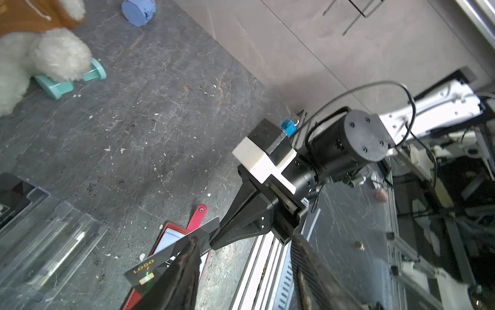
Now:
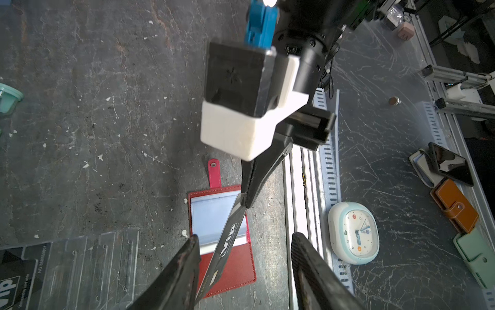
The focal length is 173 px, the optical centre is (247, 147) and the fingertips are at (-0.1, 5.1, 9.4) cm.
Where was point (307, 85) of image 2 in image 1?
[300, 191]
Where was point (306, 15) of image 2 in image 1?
[317, 157]
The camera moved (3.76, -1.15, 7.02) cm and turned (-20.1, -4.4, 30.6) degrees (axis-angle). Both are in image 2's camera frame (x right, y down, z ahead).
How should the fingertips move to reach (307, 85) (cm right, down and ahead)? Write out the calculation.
Same point in image 1: (300, 191)
Lens distortion: small, but non-square pixels can throw off triangulation
Depth by eye ≈ 15.0 cm
Right of the camera ≈ 5.2 cm
Down from the camera ≈ -5.0 cm
Offset = (right, down, depth) - fingertips = (5.2, -5.0, 15.0) - (-0.1, 5.1, 9.4) = (5.3, -10.1, 5.6) cm
Would the fingertips close on that exact spot? no
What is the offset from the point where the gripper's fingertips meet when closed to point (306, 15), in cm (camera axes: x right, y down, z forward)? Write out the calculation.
Same point in image 1: (317, 157)
Lens distortion: small, but non-square pixels can throw off triangulation
Depth by eye ≈ 13.0 cm
Right of the camera ≈ 4.5 cm
Down from the camera ≈ -9.2 cm
Offset = (right, down, depth) - fingertips = (4.5, -9.2, 13.0) - (-0.1, 5.1, 9.4) = (4.6, -14.3, 3.6) cm
Would the fingertips close on that exact spot? no
